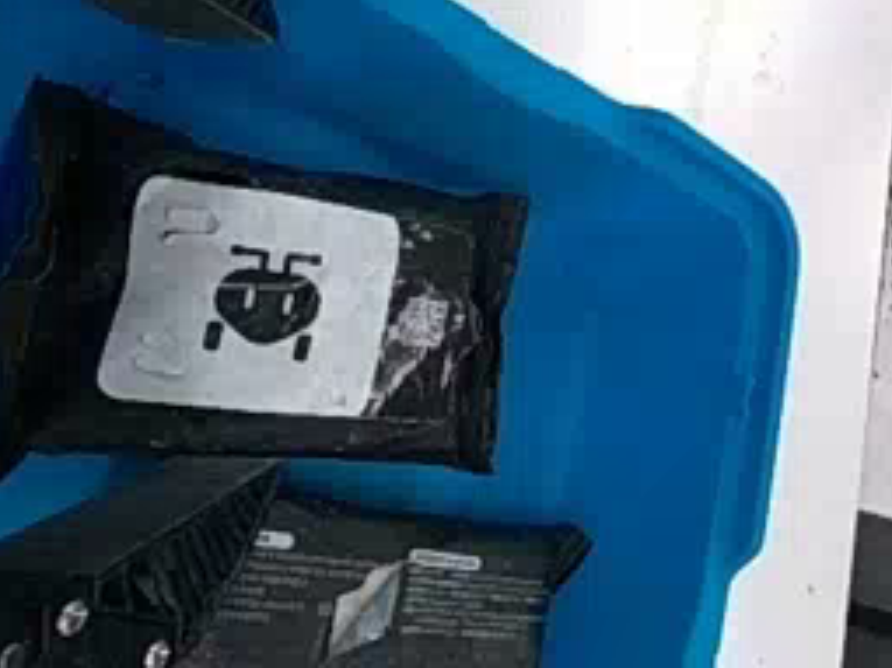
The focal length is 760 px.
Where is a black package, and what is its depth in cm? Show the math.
Location: (246, 309)
Endpoints: (0, 280), (499, 349)
Size in pixels = sqrt((499 - 0)^2 + (349 - 280)^2) = 504 px
True size: about 12.7 cm
Depth = focal length * true size / size in pixels = 760 * 12.7 / 504 = 19.2 cm
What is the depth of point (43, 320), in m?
0.172
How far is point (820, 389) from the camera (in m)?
0.387
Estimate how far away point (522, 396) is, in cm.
27.1
